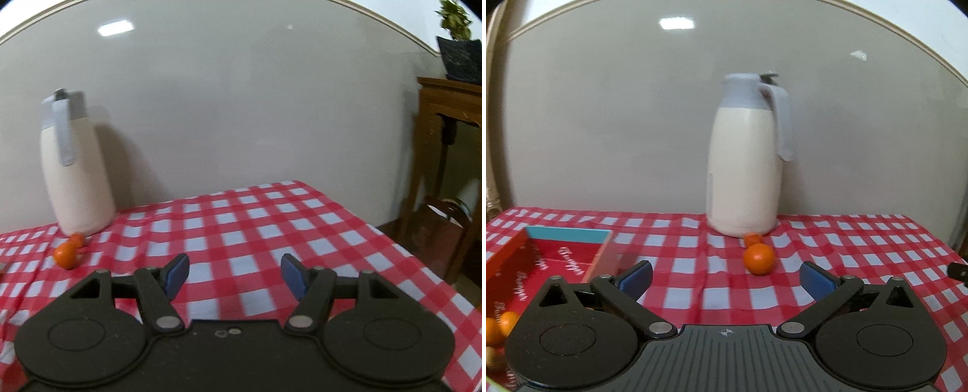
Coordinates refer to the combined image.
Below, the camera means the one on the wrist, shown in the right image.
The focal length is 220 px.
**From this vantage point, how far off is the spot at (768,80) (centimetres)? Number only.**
29.6

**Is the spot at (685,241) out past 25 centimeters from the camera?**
yep

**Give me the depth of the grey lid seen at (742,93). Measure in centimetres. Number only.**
30.4

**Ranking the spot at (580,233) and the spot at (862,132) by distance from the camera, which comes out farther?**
spot at (862,132)

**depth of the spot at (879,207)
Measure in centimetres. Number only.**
52.9

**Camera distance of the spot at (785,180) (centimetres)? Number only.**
49.2

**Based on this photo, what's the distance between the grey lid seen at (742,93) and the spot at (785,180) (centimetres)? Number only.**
24.3

